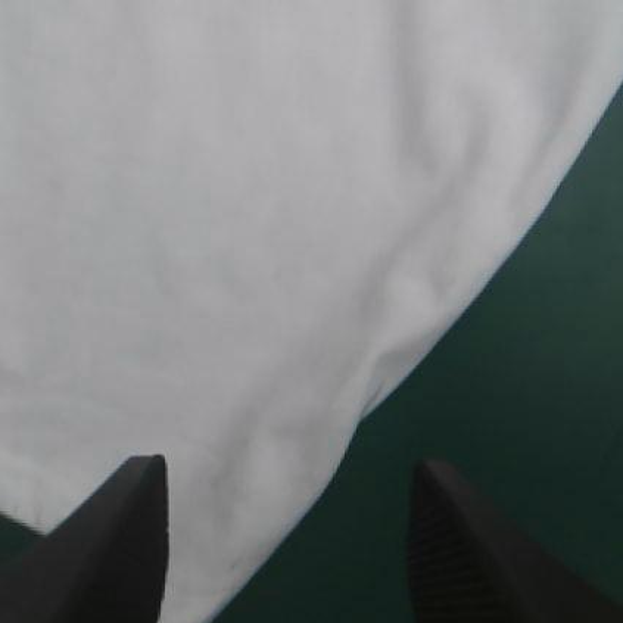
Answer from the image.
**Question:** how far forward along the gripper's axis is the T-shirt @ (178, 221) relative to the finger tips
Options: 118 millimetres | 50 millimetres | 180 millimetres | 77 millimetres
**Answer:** 118 millimetres

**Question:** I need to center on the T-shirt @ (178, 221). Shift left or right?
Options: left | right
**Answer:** left

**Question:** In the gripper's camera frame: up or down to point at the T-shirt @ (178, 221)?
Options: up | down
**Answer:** up

